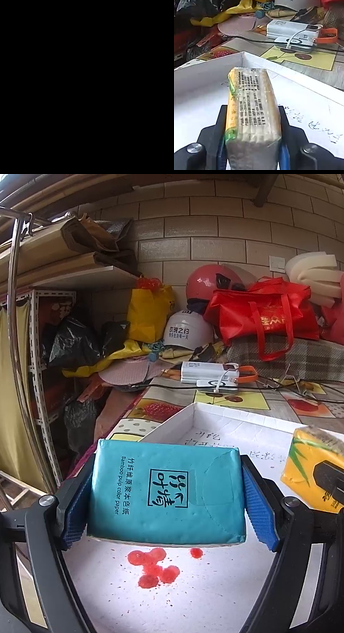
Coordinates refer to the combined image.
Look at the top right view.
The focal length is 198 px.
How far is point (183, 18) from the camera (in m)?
1.090
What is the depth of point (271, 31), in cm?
54.7
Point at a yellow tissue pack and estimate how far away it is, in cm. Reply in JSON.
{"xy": [252, 112], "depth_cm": 9.9}
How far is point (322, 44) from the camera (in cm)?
52.3
